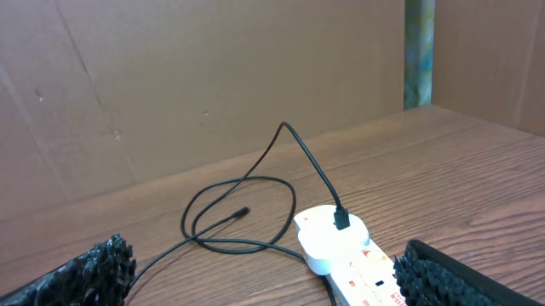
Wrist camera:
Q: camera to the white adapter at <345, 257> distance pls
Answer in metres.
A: 0.269 meters
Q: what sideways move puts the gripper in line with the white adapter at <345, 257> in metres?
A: 0.072 meters right
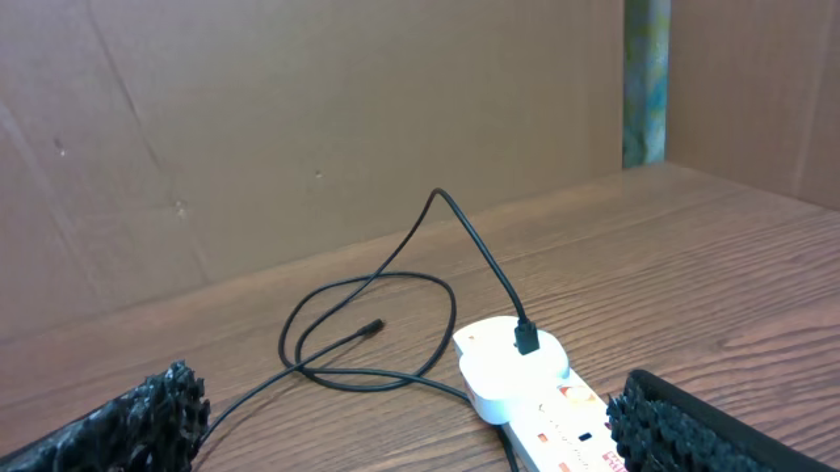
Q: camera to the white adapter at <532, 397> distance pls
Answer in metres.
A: 0.269 meters
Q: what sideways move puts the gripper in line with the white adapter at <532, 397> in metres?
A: 0.072 meters right
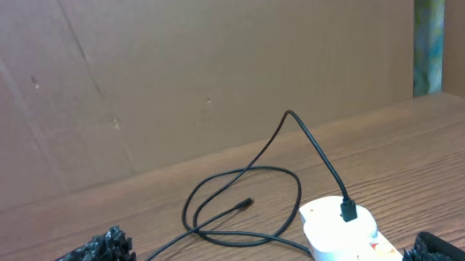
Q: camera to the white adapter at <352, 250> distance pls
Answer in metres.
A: 0.269 meters
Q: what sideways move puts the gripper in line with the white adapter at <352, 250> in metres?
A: 0.072 meters right
